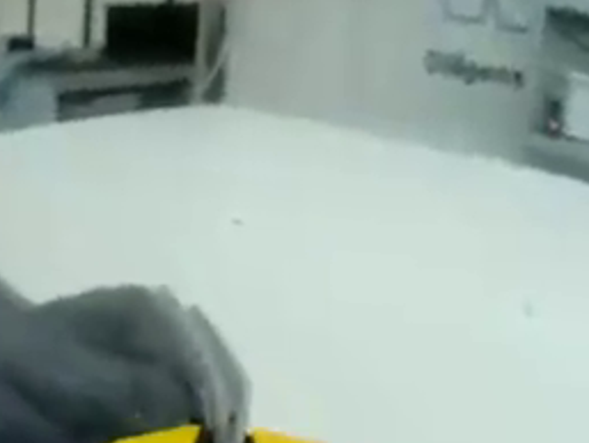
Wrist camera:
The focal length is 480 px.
the spot at pixel (x=489, y=375) camera depth: 0.2 m
the table @ (x=548, y=327) camera depth: 0.3 m
the spot at pixel (x=583, y=19) camera depth: 2.0 m
the spot at pixel (x=500, y=30) camera depth: 2.2 m
the spot at pixel (x=587, y=74) camera depth: 2.0 m
the spot at pixel (x=333, y=377) camera depth: 0.2 m
